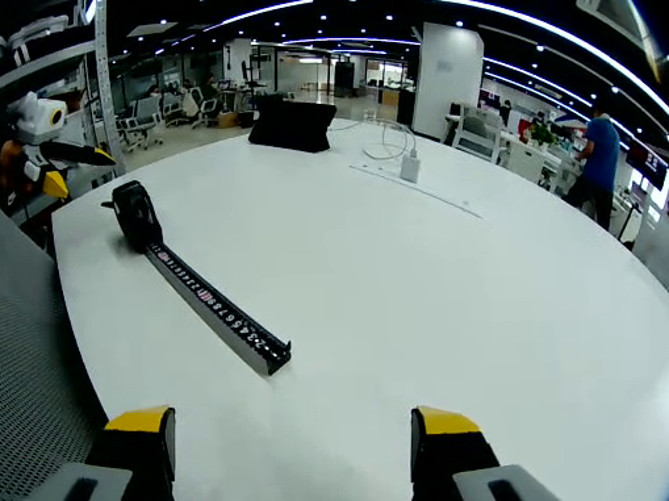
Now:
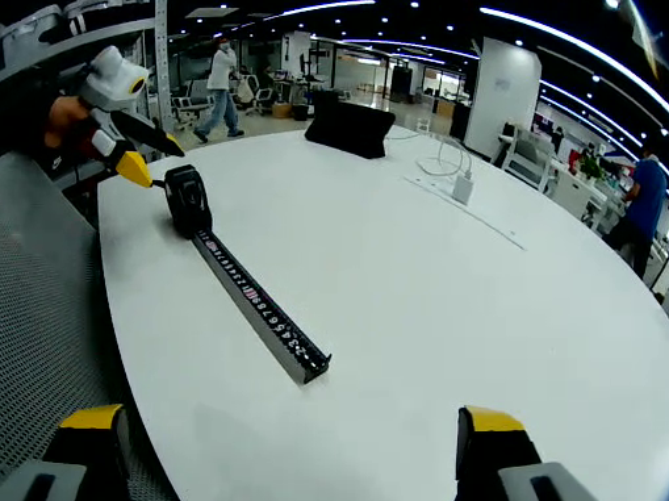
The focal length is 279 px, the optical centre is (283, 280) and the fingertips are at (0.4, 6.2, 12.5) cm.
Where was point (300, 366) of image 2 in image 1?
[262, 358]
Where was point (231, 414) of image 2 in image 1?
[201, 415]
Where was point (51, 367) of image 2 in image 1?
[25, 394]
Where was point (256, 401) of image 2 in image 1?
[224, 399]
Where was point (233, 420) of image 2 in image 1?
[203, 420]
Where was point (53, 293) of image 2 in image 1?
[19, 324]
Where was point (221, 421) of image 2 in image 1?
[192, 422]
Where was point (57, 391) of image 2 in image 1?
[32, 414]
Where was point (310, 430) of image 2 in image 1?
[282, 420]
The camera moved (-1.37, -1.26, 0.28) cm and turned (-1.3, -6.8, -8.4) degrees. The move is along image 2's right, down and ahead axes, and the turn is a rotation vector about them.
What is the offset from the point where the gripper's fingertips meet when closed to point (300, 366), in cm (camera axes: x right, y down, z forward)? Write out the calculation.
Match in image 1: (262, 358)
Lens distortion: small
Without the rotation = (262, 358) rotated by (1.3, 6.8, 8.4) degrees = (284, 349)
Parallax in y = 349 - 366 = -17 px
Pixels from centre = 349 - 280 = 69 px
Depth = (focal length * move down - pixels from centre * move ahead) / parallax = (279 * (-1.26) - 69 * 0.28) / (-17) = (-351.54 - 19.32) / (-17) = -370.86 / (-17) = 21.8 cm
Right of the camera ≈ 1.4 cm
Down from the camera ≈ 6.9 cm
Offset = (right, down, depth) - fingertips = (1.4, 6.9, 21.8) - (0.4, 6.2, 12.5) = (1.0, 0.7, 9.3) cm
Between the fingers? no
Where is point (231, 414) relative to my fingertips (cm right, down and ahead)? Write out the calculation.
Match in image 1: (201, 415)
Lens distortion: significant, but it mostly cancels in the depth
Without the rotation = (201, 415) rotated by (1.3, 6.8, 8.4) degrees = (219, 393)
Parallax in y = 393 - 414 = -21 px
Pixels from centre = 393 - 280 = 113 px
Depth = (focal length * move down - pixels from centre * move ahead) / parallax = (279 * (-1.26) - 113 * 0.28) / (-21) = (-351.54 - 31.64) / (-21) = -383.18 / (-21) = 18.2 cm
Right of the camera ≈ -3.7 cm
Down from the camera ≈ 9.6 cm
Offset = (right, down, depth) - fingertips = (-3.7, 9.6, 18.2) - (0.4, 6.2, 12.5) = (-4.1, 3.4, 5.7) cm
Between the fingers? no
